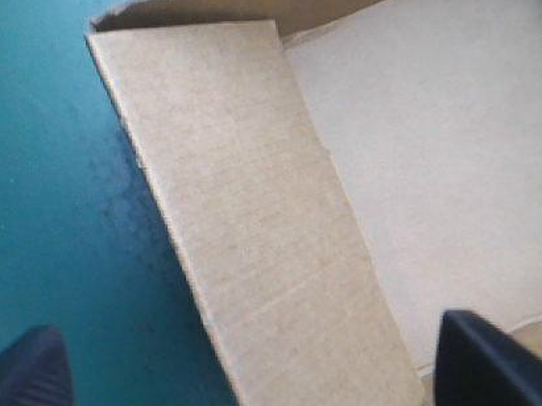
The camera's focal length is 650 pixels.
Q1. what is distance of the spot at pixel (x=168, y=369) to the camera
Use centimetres. Leave out the unit.
A1. 32.0

Q2. Depth to the spot at pixel (x=85, y=303), please. Use centimetres. Leave out the unit.
A2. 31.7

Q3. How much distance separates the camera from the spot at pixel (x=119, y=297) in centimetres? Leave out the unit.
A3. 32.0

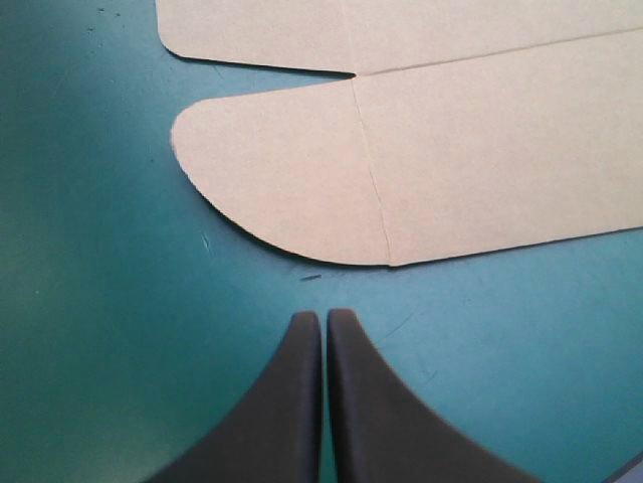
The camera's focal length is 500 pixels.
Q4. what is distance of the spot at pixel (x=620, y=443) to the camera
Use centimetres. Leave out the unit.
A4. 20.0

Q5. Depth to the spot at pixel (x=280, y=365), please. Use centimetres. Leave out the unit.
A5. 9.0

Q6. How much distance separates the camera from the spot at pixel (x=383, y=276) in centimetres? Leave out the unit.
A6. 22.4

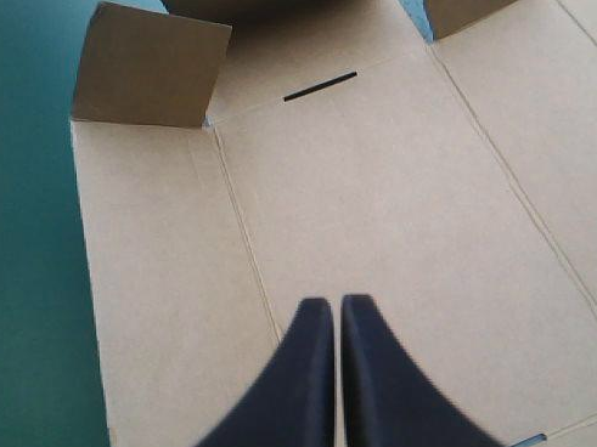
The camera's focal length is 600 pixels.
Q7. what is distance of the spot at pixel (x=563, y=358) to the camera
Use centimetres. Leave out the unit.
A7. 33.5

Q8. Depth to the spot at pixel (x=229, y=92), please. Use centimetres. Leave out the unit.
A8. 47.4

Q9. How much distance separates the camera from the spot at pixel (x=202, y=320) in centimetres? Leave out the unit.
A9. 36.2

